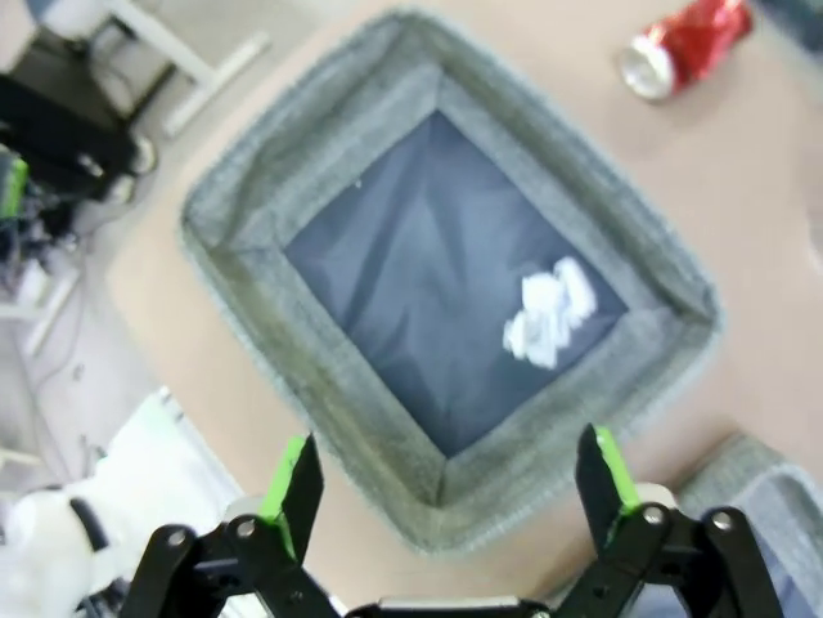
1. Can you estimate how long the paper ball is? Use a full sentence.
Based on the photo, the length of the paper ball is estimated at 7.5 centimeters.
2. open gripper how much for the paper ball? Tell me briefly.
The paper ball is approximately 4.3 centimeters in width.
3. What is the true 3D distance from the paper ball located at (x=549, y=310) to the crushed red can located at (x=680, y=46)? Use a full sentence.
The distance from the paper ball to the crushed red can is 22.0 centimeters.
